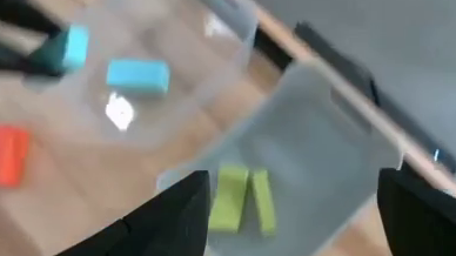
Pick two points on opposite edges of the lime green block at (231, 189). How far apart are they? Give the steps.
Actual size: about 6.5 cm
Endpoints: (223, 231), (236, 166)
Size in pixels = sqrt((236 - 223)^2 + (231 - 166)^2) = 66 px
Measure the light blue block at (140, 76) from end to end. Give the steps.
Actual size: about 6.6 cm
Endpoints: (107, 74), (168, 78)
Size in pixels = sqrt((168 - 107)^2 + (78 - 74)^2) = 61 px
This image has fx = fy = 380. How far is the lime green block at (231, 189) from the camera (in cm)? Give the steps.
Distance = focal length * actual size / size in pixels = 380 * 6.5 / 66 = 37.4 cm
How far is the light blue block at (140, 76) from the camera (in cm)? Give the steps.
Distance = focal length * actual size / size in pixels = 380 * 6.6 / 61 = 41.1 cm
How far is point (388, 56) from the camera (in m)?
1.427
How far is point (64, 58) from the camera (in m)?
0.289
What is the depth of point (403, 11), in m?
1.488
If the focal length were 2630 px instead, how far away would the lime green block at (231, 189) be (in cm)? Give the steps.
Distance = focal length * actual size / size in pixels = 2630 * 6.5 / 66 = 259.0 cm
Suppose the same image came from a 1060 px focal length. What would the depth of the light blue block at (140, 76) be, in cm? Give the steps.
Distance = focal length * actual size / size in pixels = 1060 * 6.6 / 61 = 114.7 cm
